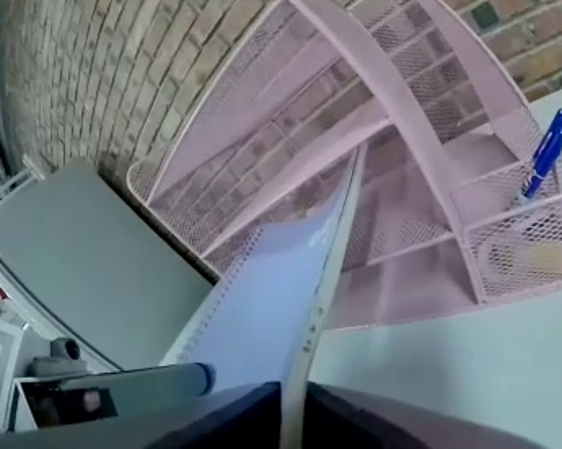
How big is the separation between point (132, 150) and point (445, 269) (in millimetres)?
972

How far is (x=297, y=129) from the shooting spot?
0.557 metres

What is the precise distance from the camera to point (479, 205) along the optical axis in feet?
0.517

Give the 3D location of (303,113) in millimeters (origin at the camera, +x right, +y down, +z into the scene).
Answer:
(48, -246, 528)

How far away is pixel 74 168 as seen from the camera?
32.21 inches

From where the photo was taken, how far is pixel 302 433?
0.266ft

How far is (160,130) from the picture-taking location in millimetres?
714

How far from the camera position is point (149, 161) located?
0.253 m

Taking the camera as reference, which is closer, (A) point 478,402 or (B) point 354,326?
(A) point 478,402

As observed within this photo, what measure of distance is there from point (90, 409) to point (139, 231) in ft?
3.048

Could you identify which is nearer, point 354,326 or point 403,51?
point 354,326

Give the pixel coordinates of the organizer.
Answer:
[391, 143]

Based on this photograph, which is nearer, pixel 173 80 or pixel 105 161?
pixel 173 80

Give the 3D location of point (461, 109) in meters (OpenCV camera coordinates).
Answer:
(0.330, -0.226, 0.383)

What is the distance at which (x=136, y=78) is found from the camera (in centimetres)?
63.0

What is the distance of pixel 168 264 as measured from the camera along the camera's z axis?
0.935 m

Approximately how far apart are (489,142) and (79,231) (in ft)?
3.740

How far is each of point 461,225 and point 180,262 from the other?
3.296ft
